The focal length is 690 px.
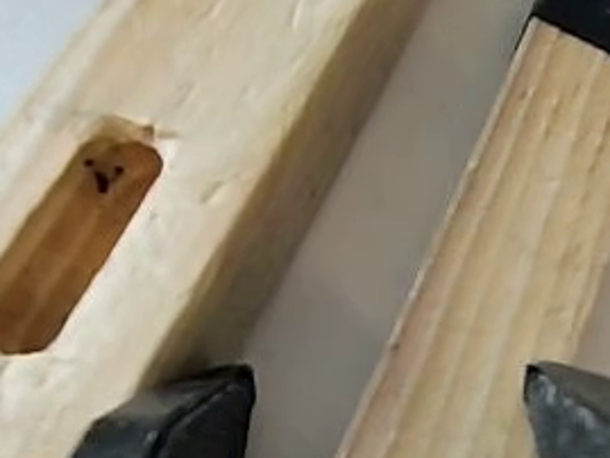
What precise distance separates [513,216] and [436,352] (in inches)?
1.05

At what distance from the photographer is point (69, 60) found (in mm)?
106

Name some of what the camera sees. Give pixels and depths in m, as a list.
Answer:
- short black-tipped crossbar [486, 372]: 0.096 m

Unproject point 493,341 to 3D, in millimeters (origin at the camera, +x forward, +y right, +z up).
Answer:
(98, 28, -16)

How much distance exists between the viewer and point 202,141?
9.9 centimetres

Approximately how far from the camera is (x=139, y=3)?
4.36 inches

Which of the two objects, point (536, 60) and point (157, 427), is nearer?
point (157, 427)

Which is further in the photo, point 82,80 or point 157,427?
point 82,80

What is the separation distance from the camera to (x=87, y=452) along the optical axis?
0.074 m

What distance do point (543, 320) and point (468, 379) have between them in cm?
1.5

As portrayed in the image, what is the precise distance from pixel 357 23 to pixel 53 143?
0.046 meters

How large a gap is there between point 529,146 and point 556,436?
0.053 m

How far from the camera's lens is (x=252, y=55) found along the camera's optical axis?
4.18 inches

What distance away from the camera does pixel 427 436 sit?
9.2cm

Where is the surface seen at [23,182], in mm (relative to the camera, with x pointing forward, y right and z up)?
(97, -35, 5)

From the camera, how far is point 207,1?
11.1cm

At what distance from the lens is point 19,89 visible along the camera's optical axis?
0.419ft

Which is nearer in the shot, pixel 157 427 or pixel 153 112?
pixel 157 427
